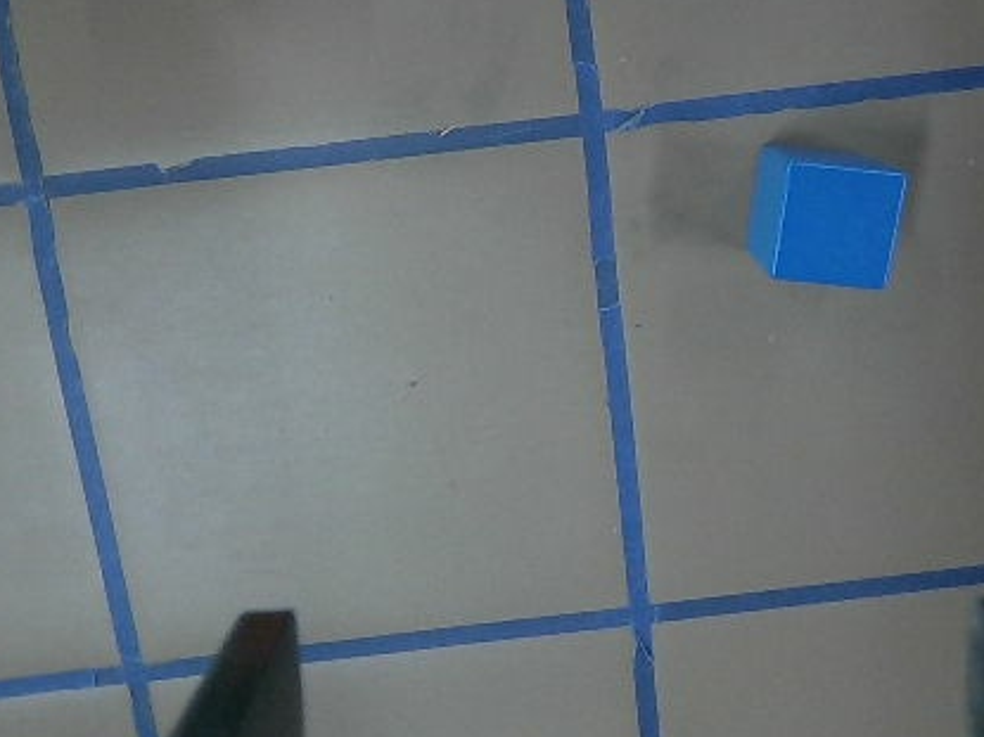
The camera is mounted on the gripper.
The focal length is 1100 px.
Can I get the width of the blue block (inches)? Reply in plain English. 2.5 inches or so.
